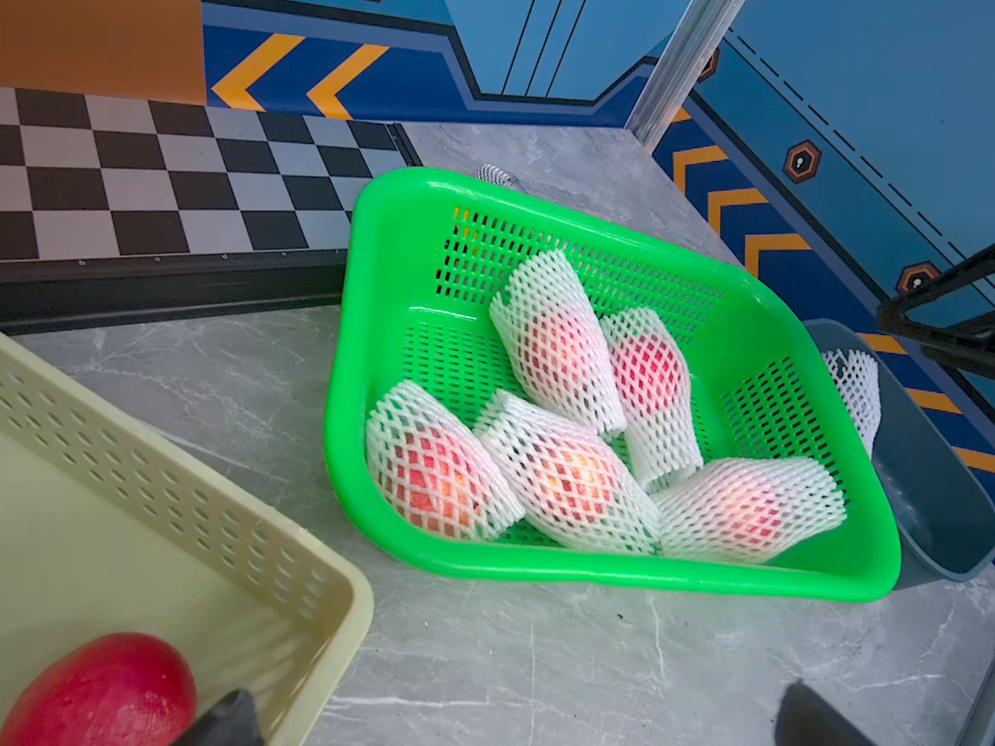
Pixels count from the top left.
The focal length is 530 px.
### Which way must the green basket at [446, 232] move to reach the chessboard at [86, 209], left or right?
left

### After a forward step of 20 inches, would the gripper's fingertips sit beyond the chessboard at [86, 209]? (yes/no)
yes

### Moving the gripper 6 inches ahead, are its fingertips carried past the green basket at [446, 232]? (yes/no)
no

